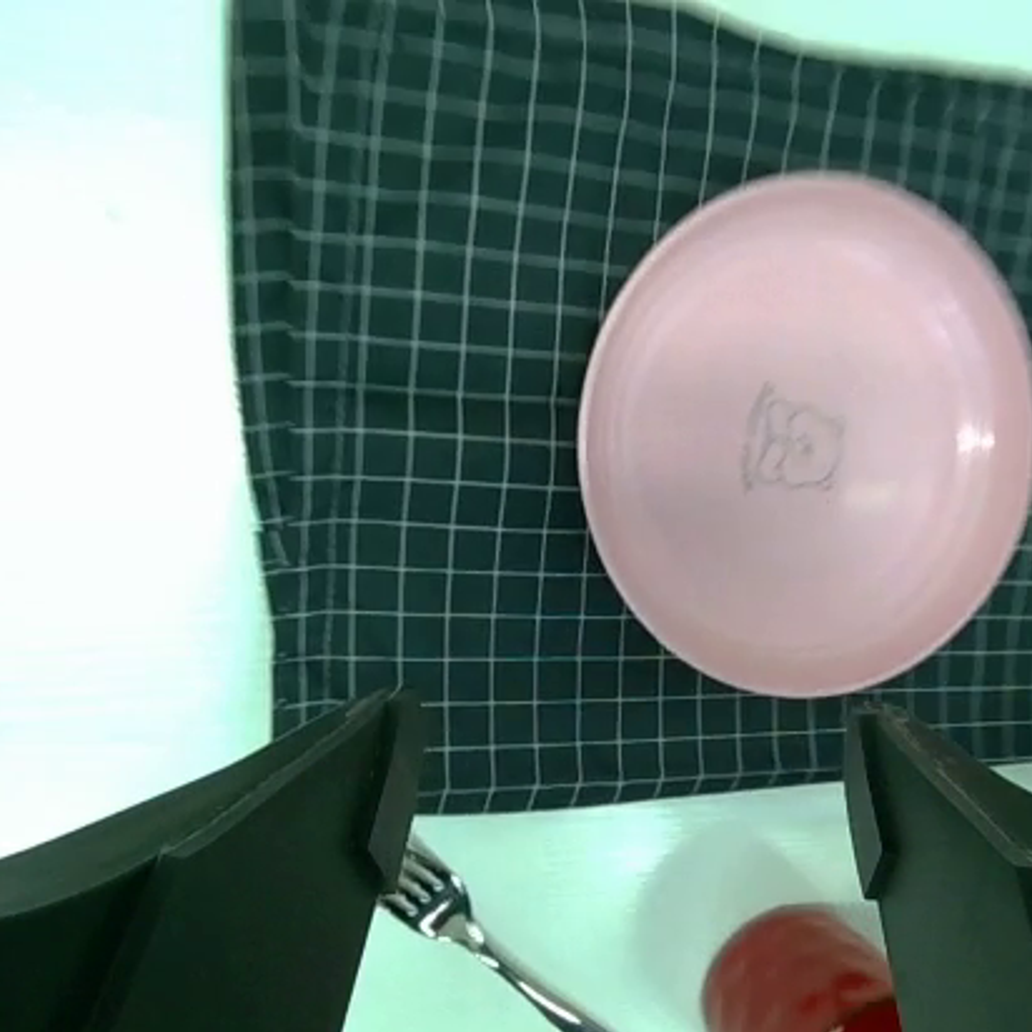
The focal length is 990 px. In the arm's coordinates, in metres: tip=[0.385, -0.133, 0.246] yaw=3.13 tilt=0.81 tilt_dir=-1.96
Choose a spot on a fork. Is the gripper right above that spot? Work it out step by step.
Fork: pixel (429, 900)
Going straight down, the gripper lands at: (430, 569)
Error right in the picture ~ -0.004 m
Error up in the picture ~ -0.132 m
Picture right, in the arm's axes = (cos(yaw), sin(yaw)) = (cos(3.13), sin(3.13)) = (-1.000, 0.012)
Picture up, in the arm's axes = (-sin(yaw), cos(yaw)) = (-0.012, -1.000)
Move = error right * picture right + error up * picture up = -0.004 * (-1.000, 0.012) + (-0.132) * (-0.012, -1.000) = (0.006, 0.132) m
Goal = tip + move = (0.385, -0.133) + (0.006, 0.132) = (0.391, -0.001) m
Length of the move = sqrt(0.006**2 + 0.132**2) = 0.132 m
Lined up (within 0.02 m)? 0.132 >= 0.02, so no
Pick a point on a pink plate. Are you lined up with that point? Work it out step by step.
Pink plate: pixel (807, 427)
Going straight down, the gripper lands at: (430, 569)
Error right in the picture ~ 0.151 m
Error up in the picture ~ 0.054 m
Picture right, in the arm's axes = (cos(yaw), sin(yaw)) = (cos(3.13), sin(3.13)) = (-1.000, 0.012)
Picture up, in the arm's axes = (-sin(yaw), cos(yaw)) = (-0.012, -1.000)
Move = error right * picture right + error up * picture up = 0.151 * (-1.000, 0.012) + 0.054 * (-0.012, -1.000) = (-0.152, -0.052) m
Goal = tip + move = (0.385, -0.133) + (-0.152, -0.052) = (0.233, -0.185) m
Length of the move = sqrt((-0.152)**2 + (-0.052)**2) = 0.161 m
Lined up (within 0.02 m)? 0.161 >= 0.02, so no
